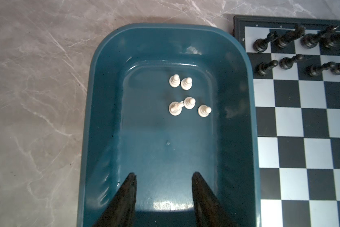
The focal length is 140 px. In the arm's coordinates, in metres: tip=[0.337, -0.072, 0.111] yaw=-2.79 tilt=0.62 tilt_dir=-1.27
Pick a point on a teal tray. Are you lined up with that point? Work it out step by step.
Teal tray: at (104, 109)
Going straight down, the gripper lands at: (160, 153)
Error right in the picture ≈ -0.064 m
Error up in the picture ≈ 0.053 m
Picture right, in the arm's axes = (cos(yaw), sin(yaw)) = (cos(-2.79), sin(-2.79)) = (-0.939, -0.344)
Picture up, in the arm's axes = (-sin(yaw), cos(yaw)) = (0.344, -0.939)
Move = error right * picture right + error up * picture up = -0.064 * (-0.939, -0.344) + 0.053 * (0.344, -0.939) = (0.078, -0.028) m
Target = tip + move = (0.337, -0.072) + (0.078, -0.028) = (0.415, -0.100) m
Distance to move = sqrt(0.078^2 + (-0.028)^2) = 0.083 m
Lined up (within 0.02 m)? 0.083 >= 0.02, so no
